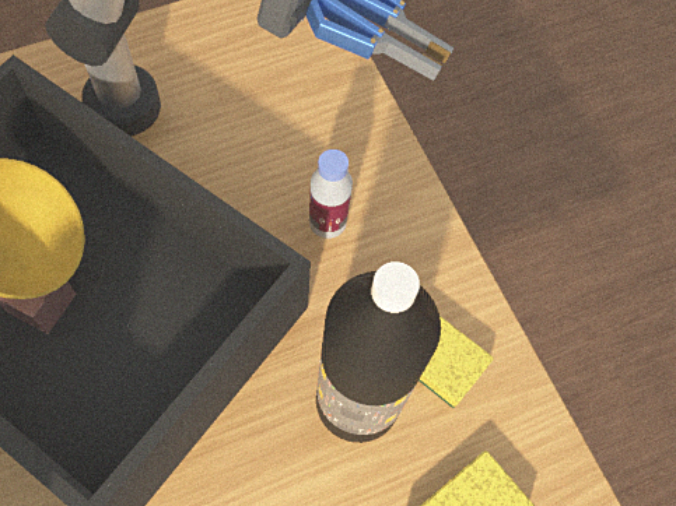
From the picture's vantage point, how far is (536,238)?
1621 millimetres

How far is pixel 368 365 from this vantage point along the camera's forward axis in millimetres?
536

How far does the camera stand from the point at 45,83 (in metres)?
0.776

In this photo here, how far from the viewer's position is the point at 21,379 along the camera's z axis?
756 millimetres

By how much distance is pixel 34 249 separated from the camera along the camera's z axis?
76.1 centimetres

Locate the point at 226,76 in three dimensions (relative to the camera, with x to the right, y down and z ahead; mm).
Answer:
(-142, -223, 942)

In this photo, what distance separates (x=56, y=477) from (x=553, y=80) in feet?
5.048

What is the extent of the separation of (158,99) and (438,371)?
0.464 m

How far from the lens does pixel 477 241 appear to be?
1.610m

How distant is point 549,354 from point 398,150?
2.527 ft

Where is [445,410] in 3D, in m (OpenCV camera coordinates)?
(0.112, 0.164, 0.772)

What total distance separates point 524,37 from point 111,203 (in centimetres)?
132.7

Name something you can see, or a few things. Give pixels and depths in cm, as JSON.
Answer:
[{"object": "bottle", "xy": [331, 194], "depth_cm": 76.7}, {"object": "bowl", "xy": [10, 229], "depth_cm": 75.0}]

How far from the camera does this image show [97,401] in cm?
75.1

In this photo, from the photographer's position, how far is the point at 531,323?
153.5 centimetres
